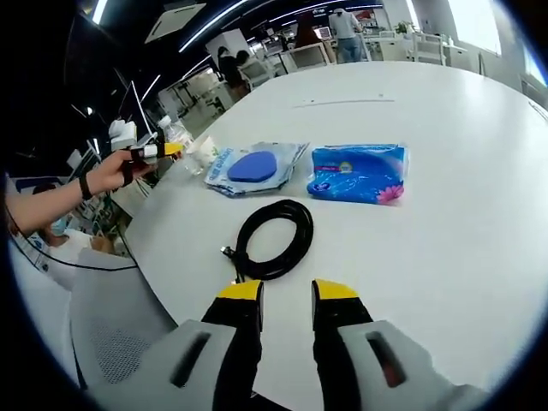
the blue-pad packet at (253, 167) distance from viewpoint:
12.8 in
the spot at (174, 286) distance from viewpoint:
9.1 in
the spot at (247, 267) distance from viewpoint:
7.7 in
